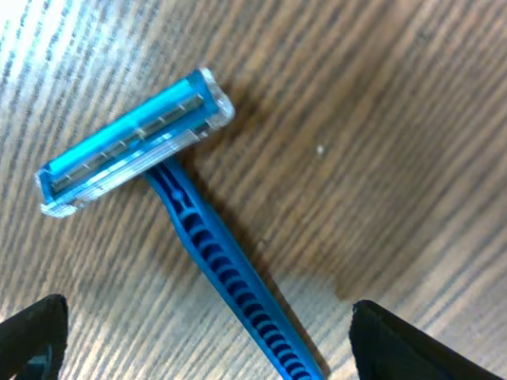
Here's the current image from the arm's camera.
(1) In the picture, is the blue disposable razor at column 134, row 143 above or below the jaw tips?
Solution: above
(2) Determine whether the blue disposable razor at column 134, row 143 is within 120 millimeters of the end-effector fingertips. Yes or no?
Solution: yes
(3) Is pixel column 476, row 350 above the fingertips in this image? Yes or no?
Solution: no
